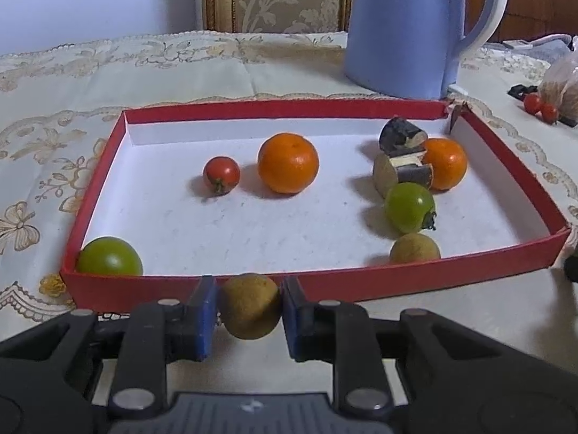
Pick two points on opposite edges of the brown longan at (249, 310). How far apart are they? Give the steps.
Real size ≈ 2.4 cm
Endpoints: (247, 273), (251, 340)
Size in the image = √((251 - 247)² + (340 - 273)²) = 67 px
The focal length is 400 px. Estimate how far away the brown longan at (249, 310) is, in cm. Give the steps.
Distance from the camera = focal length · real size / size in the image = 400 · 2.4 / 67 = 14.3 cm
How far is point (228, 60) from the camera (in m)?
0.53
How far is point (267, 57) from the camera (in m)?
0.54
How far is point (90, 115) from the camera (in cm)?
39.9
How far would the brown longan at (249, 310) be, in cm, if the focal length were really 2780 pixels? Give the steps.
Distance from the camera = focal length · real size / size in the image = 2780 · 2.4 / 67 = 99.6 cm
